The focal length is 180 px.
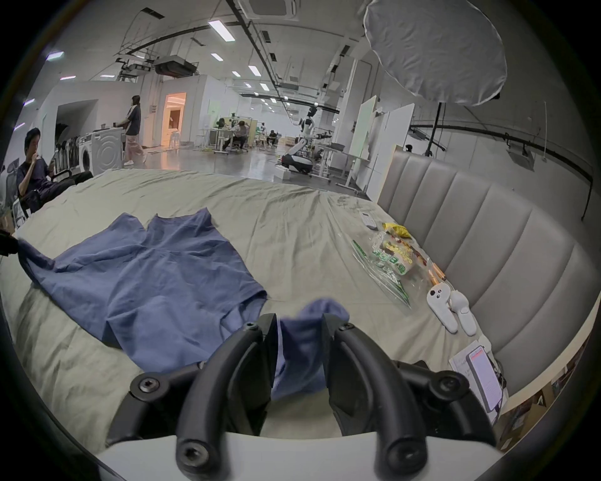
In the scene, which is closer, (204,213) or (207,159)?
(204,213)

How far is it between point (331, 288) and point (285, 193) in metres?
0.549

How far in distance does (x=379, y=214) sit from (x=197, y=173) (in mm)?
979

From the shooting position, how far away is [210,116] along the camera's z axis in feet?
15.991

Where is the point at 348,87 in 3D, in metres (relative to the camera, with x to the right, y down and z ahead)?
(1.456, -4.630, 3.908)

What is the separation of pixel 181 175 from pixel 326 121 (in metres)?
6.301

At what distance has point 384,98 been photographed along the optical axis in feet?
13.577

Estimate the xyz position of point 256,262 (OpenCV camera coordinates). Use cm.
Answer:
(-9.2, 4.5, 35.8)

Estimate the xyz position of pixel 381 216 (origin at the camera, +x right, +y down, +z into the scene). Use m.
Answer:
(0.385, -0.114, 0.791)

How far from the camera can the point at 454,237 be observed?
0.436 metres

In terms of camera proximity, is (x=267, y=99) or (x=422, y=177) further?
(x=267, y=99)

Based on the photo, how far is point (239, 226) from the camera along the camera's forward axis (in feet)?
1.505

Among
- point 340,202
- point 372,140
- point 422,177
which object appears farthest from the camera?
point 372,140

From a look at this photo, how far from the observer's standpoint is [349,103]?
13.502ft

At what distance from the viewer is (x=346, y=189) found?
3.473m

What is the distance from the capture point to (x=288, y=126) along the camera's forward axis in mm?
5630

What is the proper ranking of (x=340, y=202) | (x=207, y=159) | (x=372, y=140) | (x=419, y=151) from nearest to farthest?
(x=340, y=202) → (x=372, y=140) → (x=207, y=159) → (x=419, y=151)

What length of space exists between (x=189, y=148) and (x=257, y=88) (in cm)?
337.2

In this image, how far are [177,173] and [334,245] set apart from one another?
89.5 centimetres

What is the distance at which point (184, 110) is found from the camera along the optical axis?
4356 mm

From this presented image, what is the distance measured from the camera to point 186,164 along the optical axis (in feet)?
10.041

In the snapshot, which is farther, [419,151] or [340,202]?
[419,151]

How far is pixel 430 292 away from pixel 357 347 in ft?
1.412
